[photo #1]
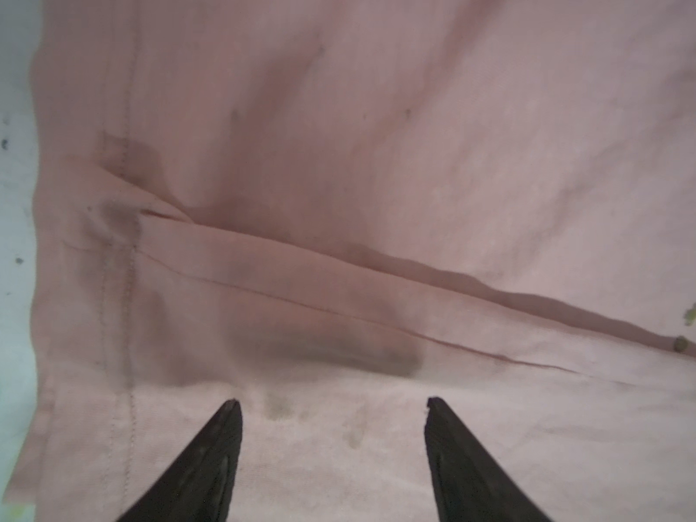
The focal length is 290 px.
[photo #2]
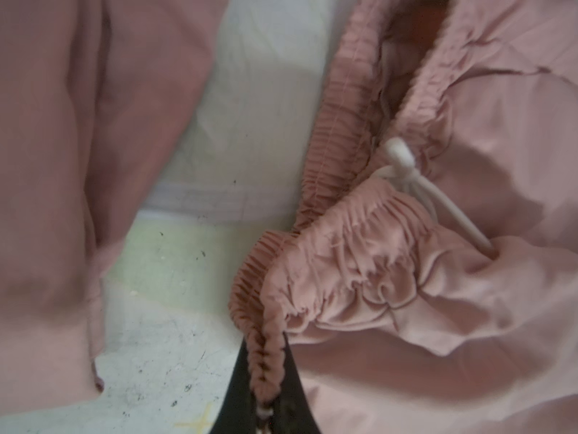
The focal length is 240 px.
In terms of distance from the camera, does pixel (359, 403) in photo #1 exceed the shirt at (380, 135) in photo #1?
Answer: Yes
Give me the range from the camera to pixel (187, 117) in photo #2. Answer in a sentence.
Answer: Measured from the camera, pixel (187, 117) in photo #2 is 103 mm away.
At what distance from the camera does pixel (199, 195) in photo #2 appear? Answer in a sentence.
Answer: Looking through the camera, pixel (199, 195) in photo #2 is about 118 mm away.
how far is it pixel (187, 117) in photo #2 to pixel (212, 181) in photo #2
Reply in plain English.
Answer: Straight-line distance, pixel (187, 117) in photo #2 to pixel (212, 181) in photo #2: 30 mm.
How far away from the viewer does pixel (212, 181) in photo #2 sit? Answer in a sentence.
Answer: Looking through the camera, pixel (212, 181) in photo #2 is about 119 mm away.
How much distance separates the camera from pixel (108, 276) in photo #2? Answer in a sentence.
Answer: Looking through the camera, pixel (108, 276) in photo #2 is about 110 mm away.
